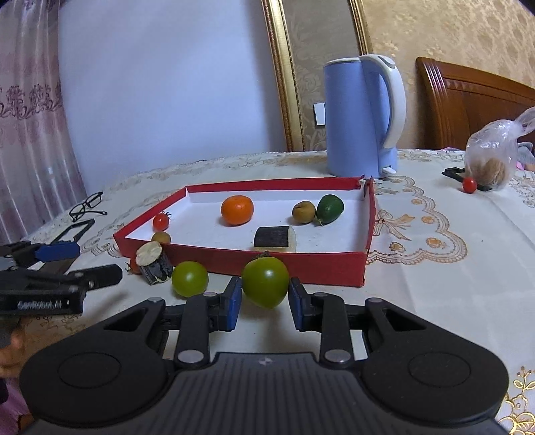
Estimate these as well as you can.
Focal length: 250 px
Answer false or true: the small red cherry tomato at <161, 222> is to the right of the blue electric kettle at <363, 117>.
false
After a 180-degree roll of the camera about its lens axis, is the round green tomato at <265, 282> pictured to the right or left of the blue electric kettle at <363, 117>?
right
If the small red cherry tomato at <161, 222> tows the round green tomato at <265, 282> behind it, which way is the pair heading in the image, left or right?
left
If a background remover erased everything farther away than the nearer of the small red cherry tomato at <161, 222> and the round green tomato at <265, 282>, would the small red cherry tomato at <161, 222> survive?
no
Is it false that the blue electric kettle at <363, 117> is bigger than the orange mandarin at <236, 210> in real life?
no
